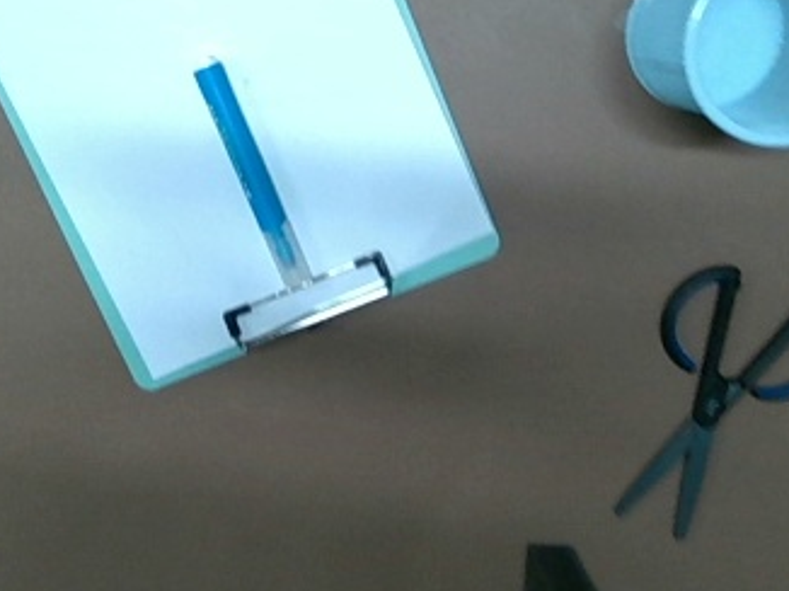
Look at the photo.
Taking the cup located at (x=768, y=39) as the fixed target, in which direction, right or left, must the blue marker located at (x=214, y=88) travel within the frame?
right

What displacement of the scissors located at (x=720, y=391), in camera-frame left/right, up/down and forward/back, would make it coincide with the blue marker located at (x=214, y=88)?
left: 279 millimeters, up: 164 millimeters, back: 32 millimeters

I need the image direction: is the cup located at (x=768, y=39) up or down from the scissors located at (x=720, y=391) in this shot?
up

